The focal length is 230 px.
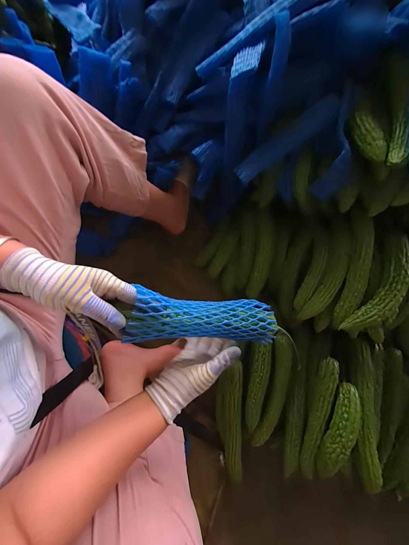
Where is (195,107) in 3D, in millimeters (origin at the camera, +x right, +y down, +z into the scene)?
(-20, -393, 544)

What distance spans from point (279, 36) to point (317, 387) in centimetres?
67.7

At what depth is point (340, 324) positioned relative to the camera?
475 millimetres

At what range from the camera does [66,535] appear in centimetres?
23.0

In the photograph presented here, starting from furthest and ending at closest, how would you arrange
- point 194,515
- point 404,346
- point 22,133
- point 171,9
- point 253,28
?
1. point 404,346
2. point 171,9
3. point 253,28
4. point 194,515
5. point 22,133

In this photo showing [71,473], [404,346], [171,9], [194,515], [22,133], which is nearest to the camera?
[71,473]

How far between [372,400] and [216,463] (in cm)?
39.1

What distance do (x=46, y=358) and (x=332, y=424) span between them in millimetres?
556

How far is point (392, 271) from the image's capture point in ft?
1.532

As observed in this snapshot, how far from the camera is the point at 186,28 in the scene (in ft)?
1.713

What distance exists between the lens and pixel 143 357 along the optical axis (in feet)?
1.698

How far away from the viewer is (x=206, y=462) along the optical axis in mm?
566

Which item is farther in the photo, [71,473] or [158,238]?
[158,238]

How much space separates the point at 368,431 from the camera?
1.579 ft

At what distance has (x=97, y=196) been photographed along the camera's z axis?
1.354 ft

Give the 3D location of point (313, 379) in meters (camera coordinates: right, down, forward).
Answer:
(0.253, 0.248, 0.533)

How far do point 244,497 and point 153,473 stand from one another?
1.377 ft

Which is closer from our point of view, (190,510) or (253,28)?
(190,510)

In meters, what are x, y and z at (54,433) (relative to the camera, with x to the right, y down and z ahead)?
(-0.209, 0.226, 0.321)

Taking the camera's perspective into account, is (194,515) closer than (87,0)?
Yes

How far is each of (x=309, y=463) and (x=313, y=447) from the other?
3.5 centimetres

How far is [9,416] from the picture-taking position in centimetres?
21.2

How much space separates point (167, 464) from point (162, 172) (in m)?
0.591
